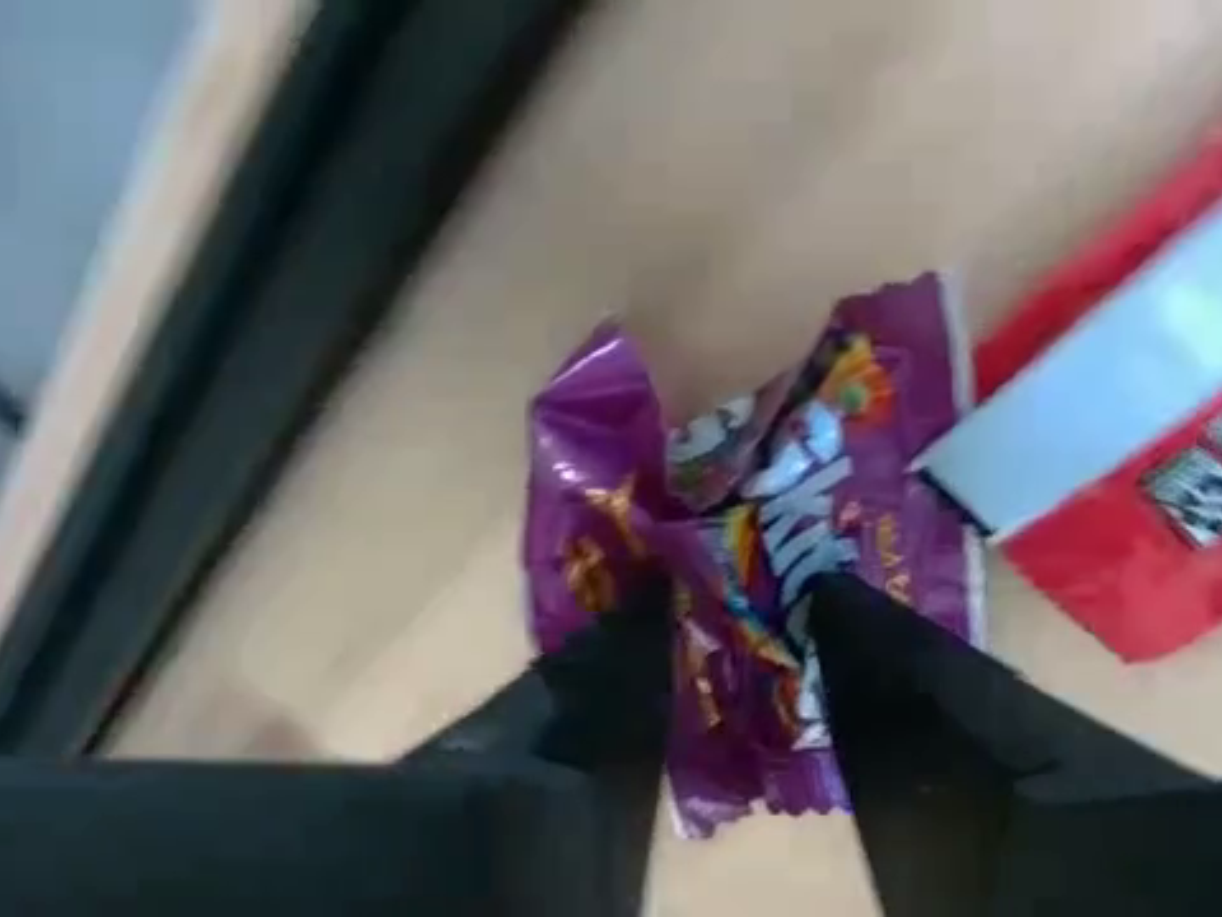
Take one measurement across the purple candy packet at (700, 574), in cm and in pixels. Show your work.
Real size ≈ 5.3 cm
Opposite edges: (533, 601), (968, 532)
Apparent size = √((968 - 533)² + (601 - 532)²) = 440 px
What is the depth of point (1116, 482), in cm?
9.5
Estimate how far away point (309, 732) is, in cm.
16.5
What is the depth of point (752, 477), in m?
0.091
